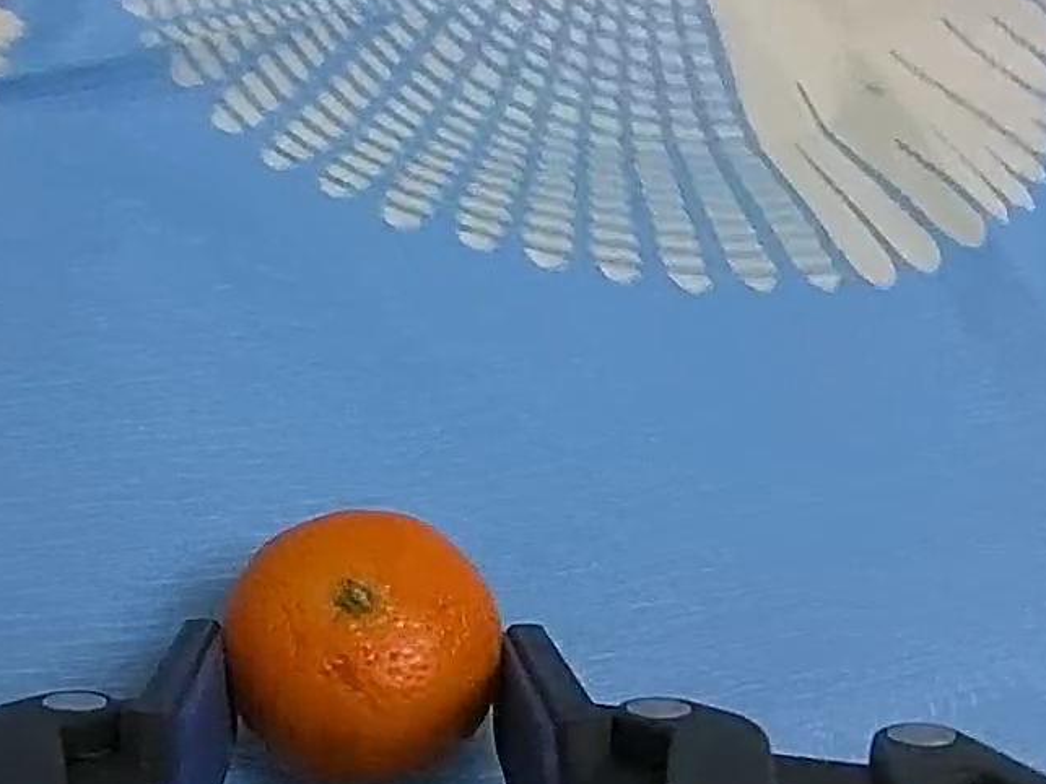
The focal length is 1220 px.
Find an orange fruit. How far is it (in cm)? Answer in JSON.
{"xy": [357, 618], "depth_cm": 14.2}
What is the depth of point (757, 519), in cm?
21.0
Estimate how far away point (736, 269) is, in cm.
25.2
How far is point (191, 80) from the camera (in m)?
0.287
